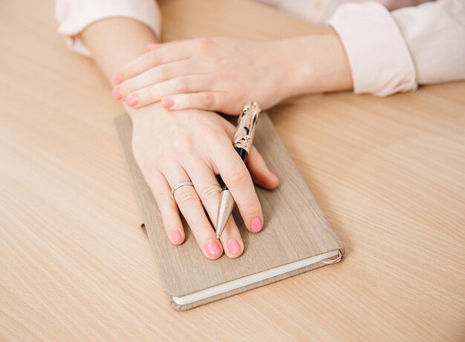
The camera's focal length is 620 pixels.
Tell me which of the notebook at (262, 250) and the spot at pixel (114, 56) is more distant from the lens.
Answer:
That would be the spot at pixel (114, 56).
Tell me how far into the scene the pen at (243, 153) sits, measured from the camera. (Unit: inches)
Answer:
About 20.0 in.
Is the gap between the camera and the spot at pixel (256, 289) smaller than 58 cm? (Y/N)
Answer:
Y
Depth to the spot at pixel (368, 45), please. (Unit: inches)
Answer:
About 23.2 in from the camera.
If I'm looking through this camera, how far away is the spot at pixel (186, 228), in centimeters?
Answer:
48.5 cm, roughly.
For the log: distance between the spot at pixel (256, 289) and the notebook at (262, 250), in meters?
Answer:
Just about 0.030 m.
